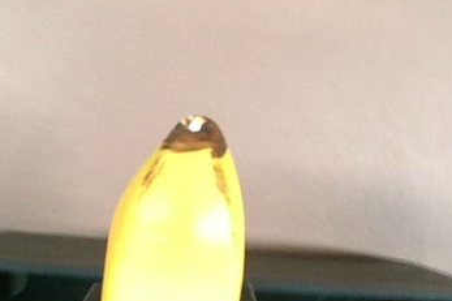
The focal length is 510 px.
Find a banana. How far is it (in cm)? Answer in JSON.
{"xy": [172, 289], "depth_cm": 12.2}
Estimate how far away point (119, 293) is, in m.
0.126
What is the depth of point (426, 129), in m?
0.344
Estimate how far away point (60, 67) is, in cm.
32.2
